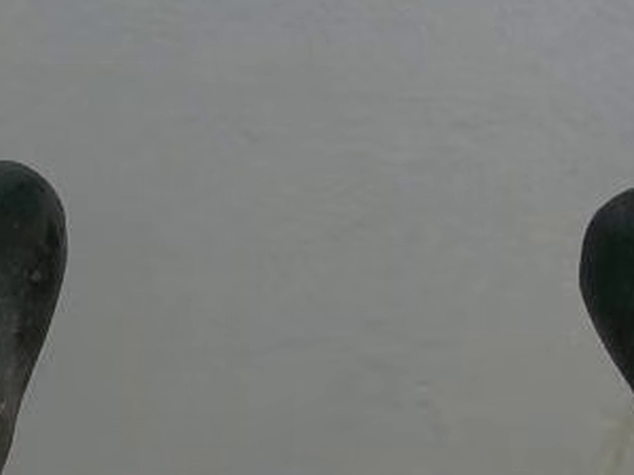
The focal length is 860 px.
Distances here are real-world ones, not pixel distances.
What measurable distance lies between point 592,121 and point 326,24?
0.161 m

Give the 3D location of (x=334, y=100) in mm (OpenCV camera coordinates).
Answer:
(9, -72, 445)

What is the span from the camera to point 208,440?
1.842 ft

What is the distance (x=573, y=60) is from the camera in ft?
1.489

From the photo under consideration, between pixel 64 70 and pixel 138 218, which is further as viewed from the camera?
pixel 138 218

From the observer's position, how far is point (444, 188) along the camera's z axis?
48.6 centimetres

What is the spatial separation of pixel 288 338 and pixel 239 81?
171 millimetres

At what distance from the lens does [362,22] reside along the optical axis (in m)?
0.423

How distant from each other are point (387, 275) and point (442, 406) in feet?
0.374

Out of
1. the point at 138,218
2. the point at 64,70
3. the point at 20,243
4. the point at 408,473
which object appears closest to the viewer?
the point at 20,243

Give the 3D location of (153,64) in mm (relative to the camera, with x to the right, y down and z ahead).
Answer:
(-81, -86, 418)

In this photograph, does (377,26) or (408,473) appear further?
(408,473)

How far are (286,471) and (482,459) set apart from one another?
0.437 ft

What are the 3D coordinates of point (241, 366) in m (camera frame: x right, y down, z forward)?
(-0.046, 0.077, 0.533)

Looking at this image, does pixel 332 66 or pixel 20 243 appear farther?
pixel 332 66

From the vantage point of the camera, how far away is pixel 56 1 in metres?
0.393

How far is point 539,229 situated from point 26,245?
452 millimetres

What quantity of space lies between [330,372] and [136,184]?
7.00 inches

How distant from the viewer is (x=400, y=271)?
0.512 metres

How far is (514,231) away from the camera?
20.05 inches

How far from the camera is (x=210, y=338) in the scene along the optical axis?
1.700 feet

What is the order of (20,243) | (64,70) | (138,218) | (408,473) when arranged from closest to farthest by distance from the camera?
(20,243) → (64,70) → (138,218) → (408,473)

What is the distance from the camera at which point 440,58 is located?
1.449 ft
